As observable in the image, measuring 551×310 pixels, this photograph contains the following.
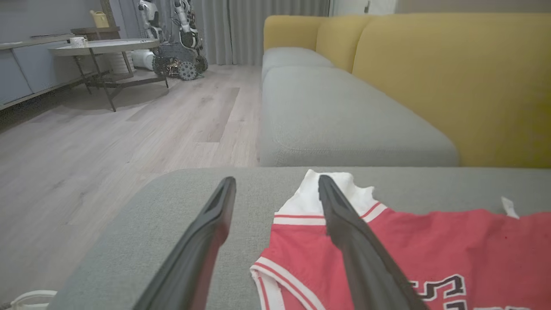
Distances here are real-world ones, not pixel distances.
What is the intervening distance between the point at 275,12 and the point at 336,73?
7.799 feet

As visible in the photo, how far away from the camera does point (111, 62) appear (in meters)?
2.462

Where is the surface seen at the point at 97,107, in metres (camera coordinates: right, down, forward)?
(-1.435, -0.459, 1.653)

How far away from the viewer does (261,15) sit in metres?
2.964

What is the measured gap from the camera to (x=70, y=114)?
1533 mm

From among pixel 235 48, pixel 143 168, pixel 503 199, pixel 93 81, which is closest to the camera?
pixel 503 199

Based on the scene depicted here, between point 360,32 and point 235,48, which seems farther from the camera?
point 235,48

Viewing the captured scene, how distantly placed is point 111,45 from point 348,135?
1761 mm

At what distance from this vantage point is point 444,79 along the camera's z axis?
69.5cm

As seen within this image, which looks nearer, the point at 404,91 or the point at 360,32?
the point at 404,91

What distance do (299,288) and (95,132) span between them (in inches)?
64.58

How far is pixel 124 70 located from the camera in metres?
2.521

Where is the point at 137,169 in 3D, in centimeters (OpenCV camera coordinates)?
(-66.5, 2.5, 100.4)

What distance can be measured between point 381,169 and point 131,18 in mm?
3861

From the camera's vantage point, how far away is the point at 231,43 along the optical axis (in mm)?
3132

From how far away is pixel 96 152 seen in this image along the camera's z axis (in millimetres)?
1121

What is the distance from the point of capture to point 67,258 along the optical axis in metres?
0.613
